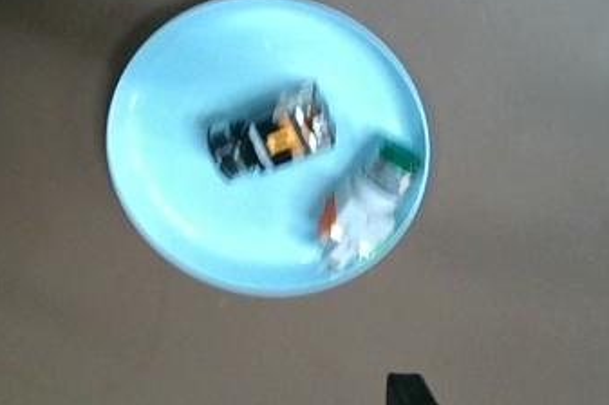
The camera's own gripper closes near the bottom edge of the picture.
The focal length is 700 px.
(1) Along the approach vector, what's the offset from the TCP to the blue plate at (244, 235)? Use cm. No need to be exact. Number only.
Solution: 27
(2) Is the gripper's aim off the blue plate at (244, 235) by no more than 2.3cm?
Solution: No
